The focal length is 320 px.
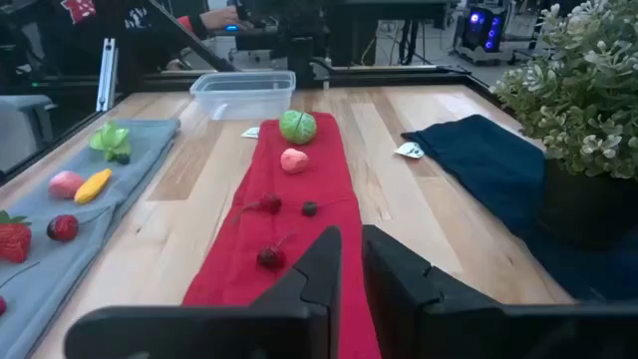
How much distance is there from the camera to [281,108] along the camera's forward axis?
1.801 ft

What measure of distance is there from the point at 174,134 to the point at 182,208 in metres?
0.195

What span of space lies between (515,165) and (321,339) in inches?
16.63

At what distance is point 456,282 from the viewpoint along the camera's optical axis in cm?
6.6

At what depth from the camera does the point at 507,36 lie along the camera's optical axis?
4480 millimetres

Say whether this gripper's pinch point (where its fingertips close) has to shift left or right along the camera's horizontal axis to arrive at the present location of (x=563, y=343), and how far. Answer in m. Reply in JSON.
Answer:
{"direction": "right", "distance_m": 0.017}

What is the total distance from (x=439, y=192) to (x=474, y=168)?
72mm

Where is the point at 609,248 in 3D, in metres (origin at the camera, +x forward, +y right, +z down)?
(0.275, 0.249, 0.058)

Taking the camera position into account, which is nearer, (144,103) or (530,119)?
(530,119)

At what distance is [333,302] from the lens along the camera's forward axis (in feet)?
0.217

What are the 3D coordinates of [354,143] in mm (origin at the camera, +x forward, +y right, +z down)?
(472, 50, -55)

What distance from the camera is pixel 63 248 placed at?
283 millimetres

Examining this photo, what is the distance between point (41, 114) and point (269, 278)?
611 mm

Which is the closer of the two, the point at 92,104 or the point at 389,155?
the point at 389,155

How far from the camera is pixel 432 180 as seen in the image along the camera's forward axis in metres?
0.387

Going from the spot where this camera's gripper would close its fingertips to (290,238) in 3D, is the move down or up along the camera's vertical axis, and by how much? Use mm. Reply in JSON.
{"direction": "down", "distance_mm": 34}

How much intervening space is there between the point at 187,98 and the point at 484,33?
4372 millimetres

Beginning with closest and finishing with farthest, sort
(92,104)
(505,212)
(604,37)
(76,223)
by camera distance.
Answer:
1. (604,37)
2. (76,223)
3. (505,212)
4. (92,104)

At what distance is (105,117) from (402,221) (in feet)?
1.815

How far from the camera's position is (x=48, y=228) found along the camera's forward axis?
286 mm

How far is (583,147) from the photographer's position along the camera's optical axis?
0.198 m

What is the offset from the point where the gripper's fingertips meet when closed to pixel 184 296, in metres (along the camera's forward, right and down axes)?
(0.140, -0.115, 0.071)

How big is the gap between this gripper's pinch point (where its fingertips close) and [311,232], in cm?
19.6

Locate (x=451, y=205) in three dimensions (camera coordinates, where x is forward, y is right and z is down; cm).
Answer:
(34.5, 14.0, 2.7)

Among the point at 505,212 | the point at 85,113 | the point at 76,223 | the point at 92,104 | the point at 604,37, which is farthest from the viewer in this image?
the point at 92,104

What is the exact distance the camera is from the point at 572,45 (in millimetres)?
206

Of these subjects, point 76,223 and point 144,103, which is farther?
point 144,103
